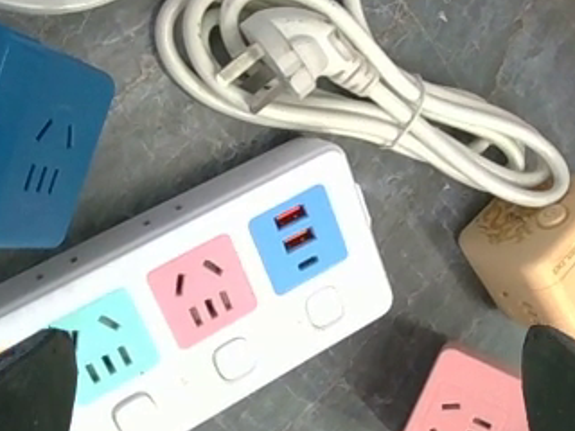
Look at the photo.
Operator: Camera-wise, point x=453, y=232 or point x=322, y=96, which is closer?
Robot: point x=322, y=96
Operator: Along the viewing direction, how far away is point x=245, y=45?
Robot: ~0.293 meters
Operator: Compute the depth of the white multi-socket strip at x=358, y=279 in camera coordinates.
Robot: ~0.314 meters
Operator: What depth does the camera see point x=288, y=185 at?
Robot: ~0.292 meters
